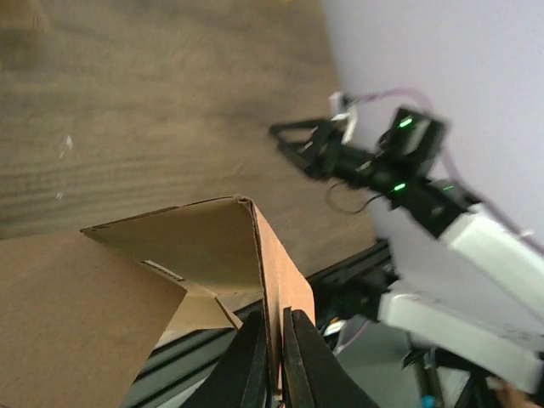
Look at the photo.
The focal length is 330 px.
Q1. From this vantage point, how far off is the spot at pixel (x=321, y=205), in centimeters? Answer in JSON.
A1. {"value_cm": 68.1}

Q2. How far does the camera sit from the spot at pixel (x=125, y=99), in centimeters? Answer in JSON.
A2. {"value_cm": 42.8}

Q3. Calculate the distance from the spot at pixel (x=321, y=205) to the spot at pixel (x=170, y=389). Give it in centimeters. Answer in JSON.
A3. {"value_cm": 42.1}

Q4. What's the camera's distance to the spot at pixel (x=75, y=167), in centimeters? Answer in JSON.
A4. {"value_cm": 37.5}

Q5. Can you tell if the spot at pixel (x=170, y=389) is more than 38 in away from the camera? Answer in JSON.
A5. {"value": false}

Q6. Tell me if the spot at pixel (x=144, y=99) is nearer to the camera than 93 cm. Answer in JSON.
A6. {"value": true}

